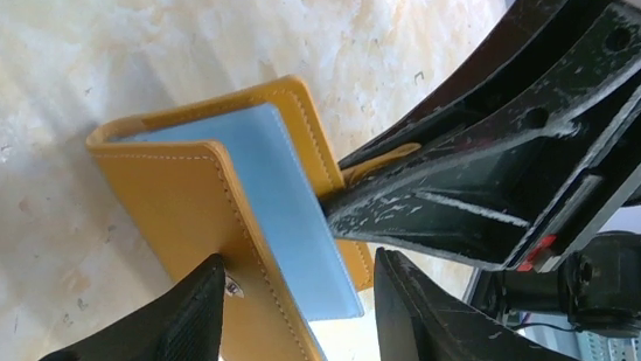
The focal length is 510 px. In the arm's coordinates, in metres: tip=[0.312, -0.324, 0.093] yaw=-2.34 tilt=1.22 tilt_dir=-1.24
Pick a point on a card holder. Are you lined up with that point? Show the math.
Card holder: at (180, 191)
Spot straight below the gripper: (153, 261)
Offset right in the image ≈ -0.027 m, ignoring height (the point only appears right of the landing spot because of the viewpoint)
Offset up in the image ≈ 0.021 m
Image right, in the arm's axes = (cos(yaw), sin(yaw)) = (cos(-2.34), sin(-2.34)) = (-0.696, -0.718)
Image up, in the arm's axes = (-sin(yaw), cos(yaw)) = (0.718, -0.696)
Move = offset right × image right + offset up × image up = -0.027 × (-0.696, -0.718) + 0.021 × (0.718, -0.696) = (0.034, 0.005) m
Goal = tip + move = (0.312, -0.324) + (0.034, 0.005) = (0.346, -0.319) m
Distance to move = √(0.034² + 0.005²) = 0.034 m
Lined up (within 0.02 m)? 0.034 ≥ 0.02, so no
